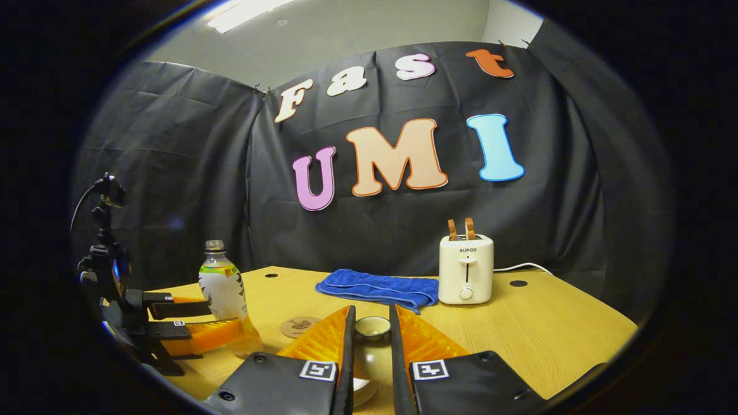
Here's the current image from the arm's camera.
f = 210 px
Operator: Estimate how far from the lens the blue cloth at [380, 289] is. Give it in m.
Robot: around 0.499 m
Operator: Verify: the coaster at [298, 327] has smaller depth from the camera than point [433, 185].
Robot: yep
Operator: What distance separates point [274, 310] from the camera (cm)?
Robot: around 41.0 cm
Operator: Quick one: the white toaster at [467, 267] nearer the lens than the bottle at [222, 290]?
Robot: nope
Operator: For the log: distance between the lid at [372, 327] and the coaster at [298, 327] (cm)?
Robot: around 32.0 cm
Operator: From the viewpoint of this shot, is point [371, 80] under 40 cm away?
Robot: nope
